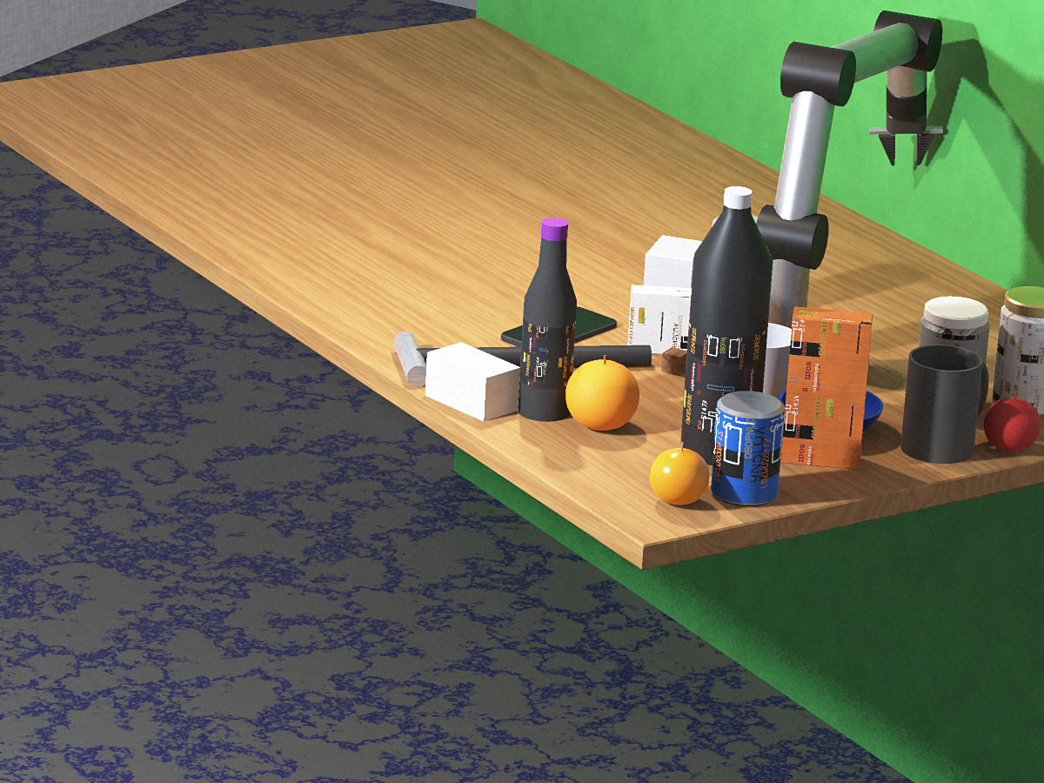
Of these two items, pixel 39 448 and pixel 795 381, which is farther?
pixel 39 448

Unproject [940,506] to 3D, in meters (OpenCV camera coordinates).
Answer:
(0.543, 0.150, 5.566)

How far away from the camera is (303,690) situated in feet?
19.286

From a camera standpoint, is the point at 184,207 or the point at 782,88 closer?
the point at 782,88

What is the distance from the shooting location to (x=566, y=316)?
484.7 centimetres

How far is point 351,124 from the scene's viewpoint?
5845 millimetres

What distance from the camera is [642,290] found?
508.4 centimetres

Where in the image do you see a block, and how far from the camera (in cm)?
(472, 381), 487.8 cm

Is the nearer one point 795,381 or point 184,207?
point 795,381

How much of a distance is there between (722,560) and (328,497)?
753 mm

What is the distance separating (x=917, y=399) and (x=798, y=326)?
17.5 centimetres

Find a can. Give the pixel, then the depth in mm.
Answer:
(747, 448), 4660 mm

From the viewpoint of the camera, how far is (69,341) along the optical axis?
704.4 cm

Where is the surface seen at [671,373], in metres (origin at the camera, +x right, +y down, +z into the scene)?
(0.176, -0.021, 5.046)

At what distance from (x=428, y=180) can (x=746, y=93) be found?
0.466 m

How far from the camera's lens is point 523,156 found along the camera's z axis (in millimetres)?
5759

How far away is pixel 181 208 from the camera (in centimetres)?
549.6

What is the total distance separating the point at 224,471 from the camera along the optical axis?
657.1 centimetres

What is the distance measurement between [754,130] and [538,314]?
40.29 inches
